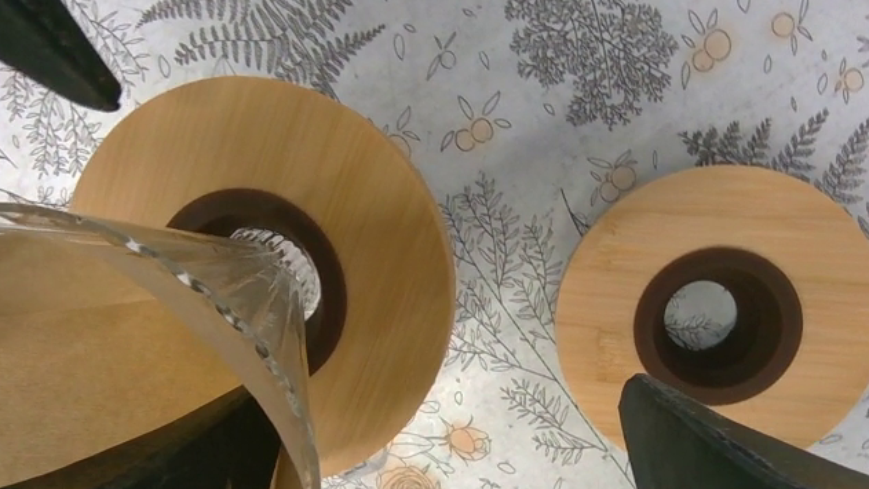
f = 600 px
Q1. How far sideways must you move the gripper to be aligned with the brown paper coffee filter at (108, 356)? Reply in plain English.
A1. Estimate: 8.3 cm left.

